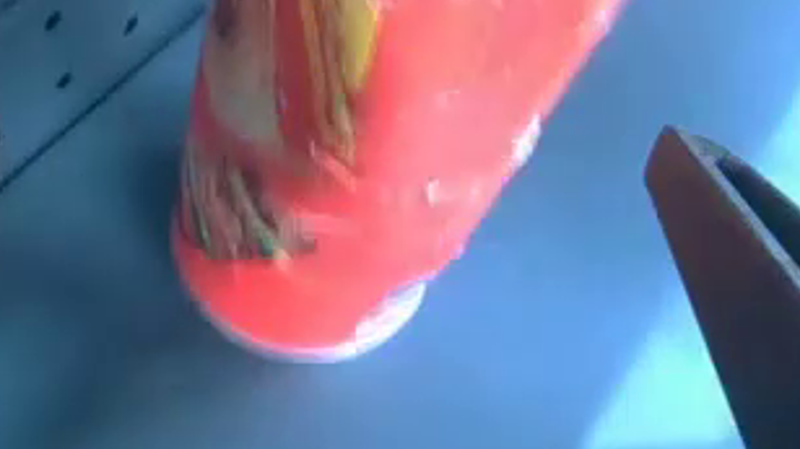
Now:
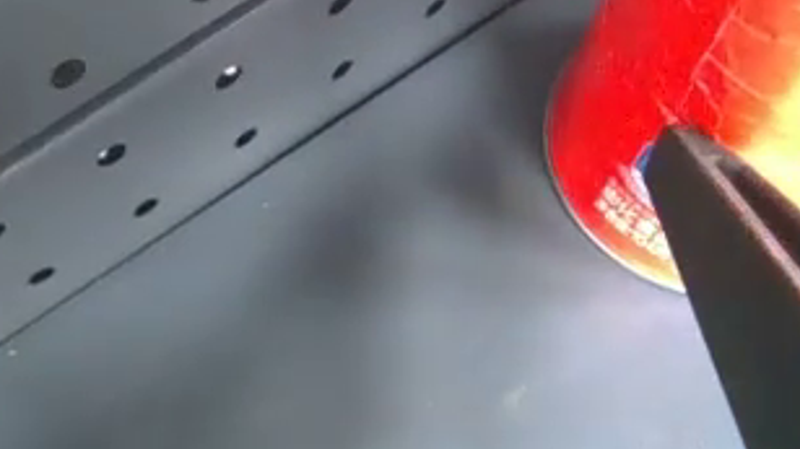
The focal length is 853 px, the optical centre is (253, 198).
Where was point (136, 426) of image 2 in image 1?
out of view
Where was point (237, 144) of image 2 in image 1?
out of view
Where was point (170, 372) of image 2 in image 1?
out of view
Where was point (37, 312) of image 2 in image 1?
out of view
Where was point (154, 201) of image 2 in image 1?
out of view
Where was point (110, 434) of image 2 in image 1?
out of view
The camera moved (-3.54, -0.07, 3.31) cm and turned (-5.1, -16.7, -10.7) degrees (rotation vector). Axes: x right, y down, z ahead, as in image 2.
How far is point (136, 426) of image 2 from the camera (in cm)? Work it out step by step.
Same point in image 1: out of view, so can't triangulate
Depth ~ 16.8 cm
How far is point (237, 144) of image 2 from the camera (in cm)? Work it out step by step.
Same point in image 1: out of view, so can't triangulate
Depth ~ 16.9 cm
